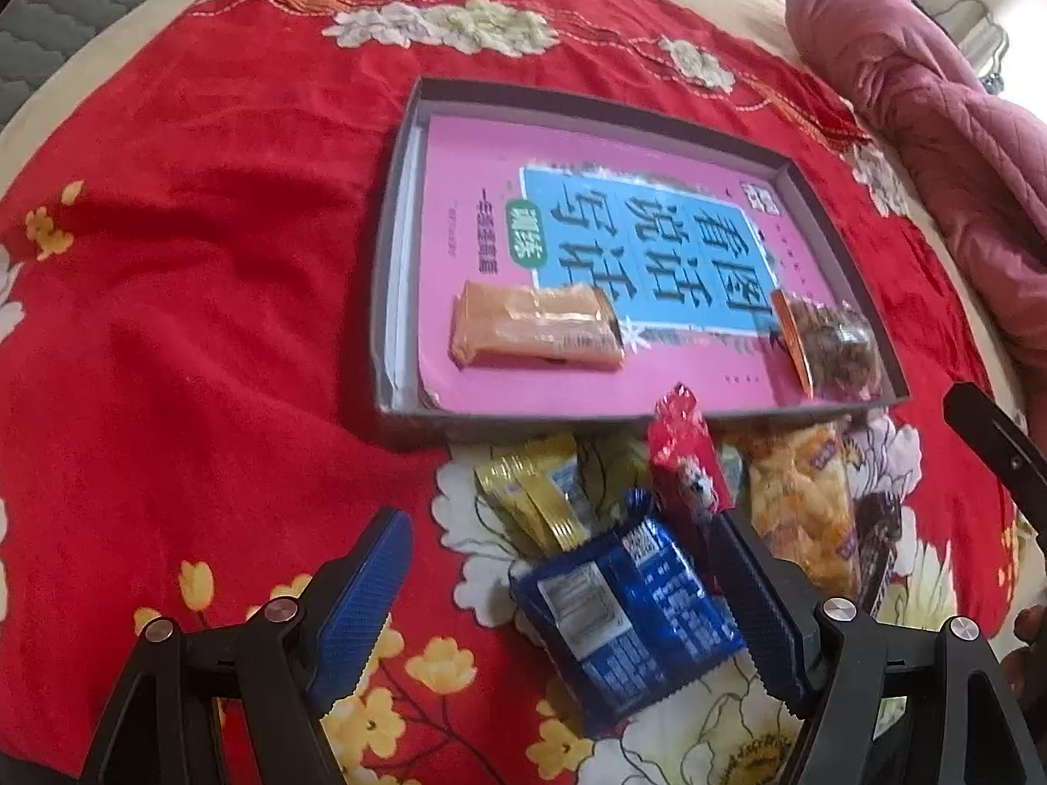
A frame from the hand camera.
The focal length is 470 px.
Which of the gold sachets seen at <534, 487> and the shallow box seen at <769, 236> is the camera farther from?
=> The shallow box.
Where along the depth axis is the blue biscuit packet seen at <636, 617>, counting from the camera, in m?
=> 0.140 m.
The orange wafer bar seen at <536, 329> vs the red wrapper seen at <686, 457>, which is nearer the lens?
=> The red wrapper.
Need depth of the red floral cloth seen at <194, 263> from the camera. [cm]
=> 17.7 cm.
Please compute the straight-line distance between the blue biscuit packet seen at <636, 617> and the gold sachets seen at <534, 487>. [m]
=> 0.061 m.
